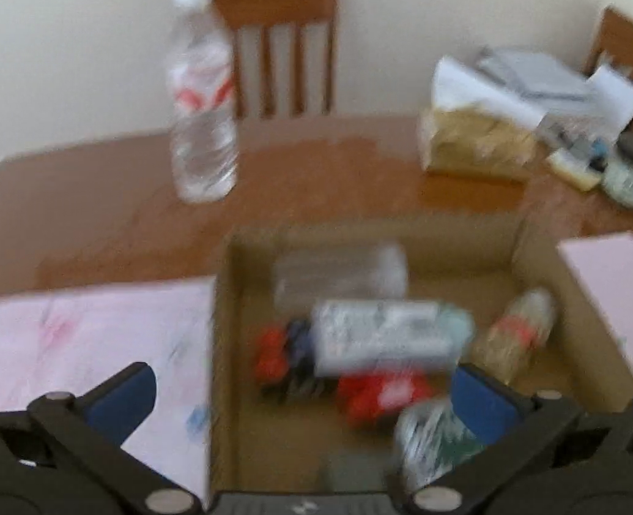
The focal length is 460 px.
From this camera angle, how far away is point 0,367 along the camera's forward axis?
0.297 metres

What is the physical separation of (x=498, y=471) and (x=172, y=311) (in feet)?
1.052

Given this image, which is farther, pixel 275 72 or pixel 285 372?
pixel 275 72

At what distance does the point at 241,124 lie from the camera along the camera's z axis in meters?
0.591

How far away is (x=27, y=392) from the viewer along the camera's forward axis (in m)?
0.285

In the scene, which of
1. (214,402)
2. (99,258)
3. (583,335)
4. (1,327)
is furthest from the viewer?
(99,258)

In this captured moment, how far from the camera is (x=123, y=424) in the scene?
0.114m

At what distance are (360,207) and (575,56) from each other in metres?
1.337

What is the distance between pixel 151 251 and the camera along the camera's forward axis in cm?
40.9

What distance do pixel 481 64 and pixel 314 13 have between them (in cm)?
49.9

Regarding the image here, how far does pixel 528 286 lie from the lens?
354 millimetres

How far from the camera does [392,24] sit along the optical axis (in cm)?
114.1

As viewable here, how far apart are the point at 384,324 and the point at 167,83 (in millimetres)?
1087

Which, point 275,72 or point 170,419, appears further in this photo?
point 275,72

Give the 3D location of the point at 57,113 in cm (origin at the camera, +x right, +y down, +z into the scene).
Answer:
(-74.1, -41.5, 110.9)

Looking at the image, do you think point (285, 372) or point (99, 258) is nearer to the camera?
point (285, 372)

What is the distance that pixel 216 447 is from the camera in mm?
205

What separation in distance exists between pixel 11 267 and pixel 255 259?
0.269 m

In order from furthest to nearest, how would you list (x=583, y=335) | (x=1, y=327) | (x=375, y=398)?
(x=1, y=327) > (x=583, y=335) > (x=375, y=398)

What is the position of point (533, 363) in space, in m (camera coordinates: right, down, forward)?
(0.150, 0.072, 0.283)

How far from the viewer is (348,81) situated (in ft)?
4.064

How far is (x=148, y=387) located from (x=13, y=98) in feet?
4.319

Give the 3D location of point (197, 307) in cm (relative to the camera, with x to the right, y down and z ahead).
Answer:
(-9.5, 4.0, 35.6)
